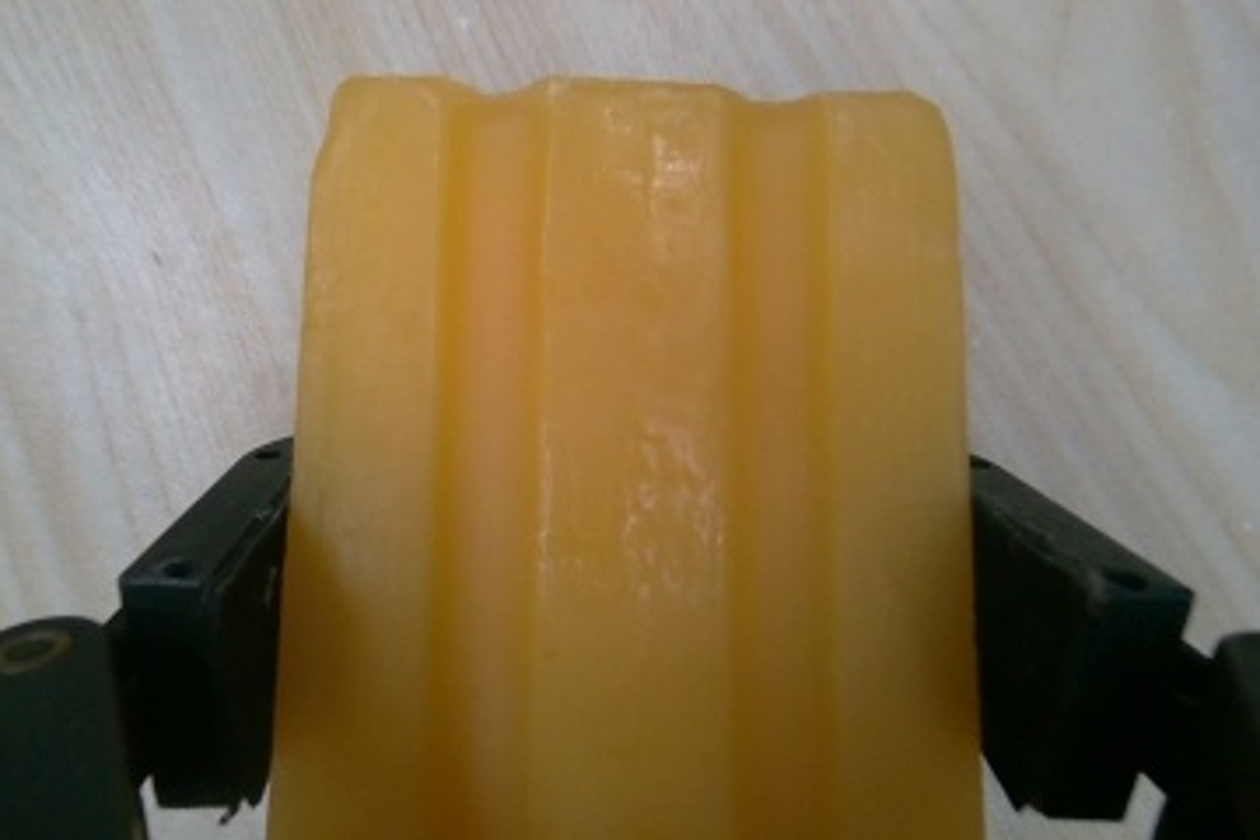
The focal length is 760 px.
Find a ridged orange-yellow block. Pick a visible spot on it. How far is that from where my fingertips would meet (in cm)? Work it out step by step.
Where the fingertips would meet: at (591, 463), depth ≈ 11.2 cm
Ridged orange-yellow block: at (628, 575), depth ≈ 7.2 cm
Ahead = object depth - fingertip depth = 7.2 - 11.2 = -4.0 cm
Right of the fingertips ≈ 0.0 cm
Down from the fingertips ≈ 0.8 cm
Total distance = √(ahead² + right² + down²) = √((-4.0)² + 0.0² + 0.8²) = 4.1 cm
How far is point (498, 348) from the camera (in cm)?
7.6
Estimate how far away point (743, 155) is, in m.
0.08
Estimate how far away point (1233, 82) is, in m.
0.12
